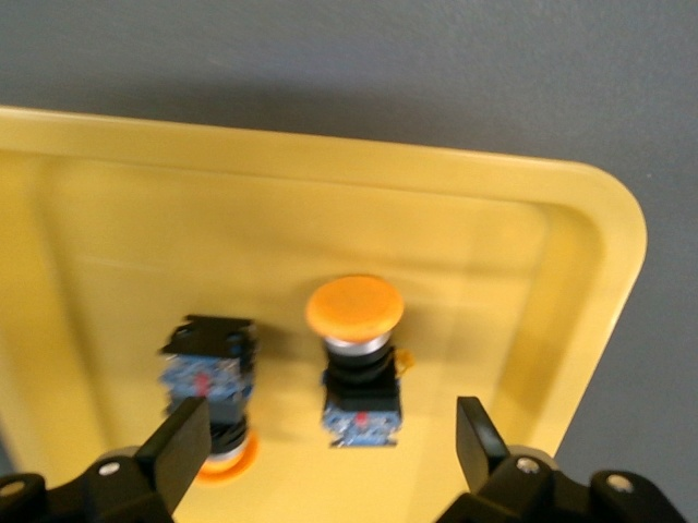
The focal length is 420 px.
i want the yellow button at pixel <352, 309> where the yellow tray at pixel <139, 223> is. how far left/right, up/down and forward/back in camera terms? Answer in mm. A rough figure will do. 93 left / 36 up / 11 forward
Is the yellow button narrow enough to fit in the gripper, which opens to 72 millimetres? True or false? True
